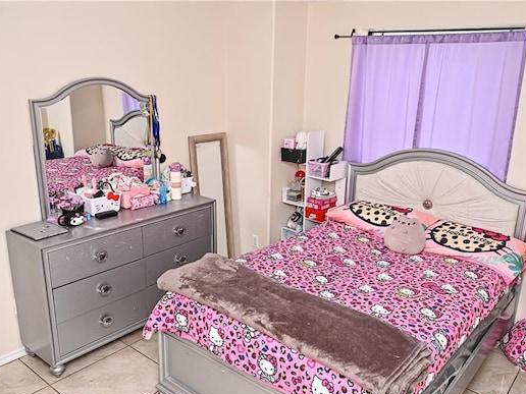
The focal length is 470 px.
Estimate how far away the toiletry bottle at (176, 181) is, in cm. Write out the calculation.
Edge pixels: (175, 162), (176, 200)
Real size ≈ 27.4 cm
Apparent size = sqrt((176 - 175)^2 + (200 - 162)^2) = 38 px
Depth = focal length * real size / apparent size = 470 * 27.4 / 38 = 338.9 cm
